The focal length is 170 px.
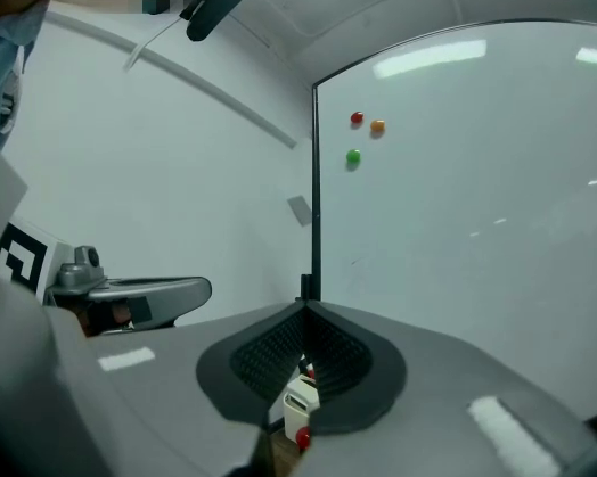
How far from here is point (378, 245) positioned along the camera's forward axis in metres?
0.26

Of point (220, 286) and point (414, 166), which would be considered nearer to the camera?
point (414, 166)

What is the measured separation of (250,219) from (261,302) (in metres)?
0.47

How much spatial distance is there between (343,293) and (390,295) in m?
0.08

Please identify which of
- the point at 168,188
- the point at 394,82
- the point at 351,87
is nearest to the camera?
the point at 394,82

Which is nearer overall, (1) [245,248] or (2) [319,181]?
(2) [319,181]

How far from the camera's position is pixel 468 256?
0.557 ft

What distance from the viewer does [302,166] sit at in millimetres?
1186

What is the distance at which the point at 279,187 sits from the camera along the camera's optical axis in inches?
45.35

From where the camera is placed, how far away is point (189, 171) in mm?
737

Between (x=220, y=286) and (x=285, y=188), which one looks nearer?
(x=220, y=286)

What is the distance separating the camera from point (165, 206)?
0.66 metres

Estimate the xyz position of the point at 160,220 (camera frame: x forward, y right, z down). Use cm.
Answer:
(63.5, -59.2, -6.3)

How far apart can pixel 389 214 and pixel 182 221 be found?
0.81 meters

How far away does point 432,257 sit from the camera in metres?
0.20

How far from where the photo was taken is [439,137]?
20.0 centimetres

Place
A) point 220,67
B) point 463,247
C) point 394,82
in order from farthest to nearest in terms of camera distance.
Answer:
point 220,67 → point 394,82 → point 463,247

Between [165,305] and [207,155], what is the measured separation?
92.5 cm

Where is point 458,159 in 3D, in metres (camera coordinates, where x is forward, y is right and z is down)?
(0.181, 0.242, -0.114)

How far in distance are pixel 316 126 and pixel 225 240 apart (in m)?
0.69

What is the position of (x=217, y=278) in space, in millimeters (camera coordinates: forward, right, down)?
(792, -388, 195)

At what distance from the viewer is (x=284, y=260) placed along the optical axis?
43.44 inches

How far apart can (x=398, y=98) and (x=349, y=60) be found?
1750 millimetres
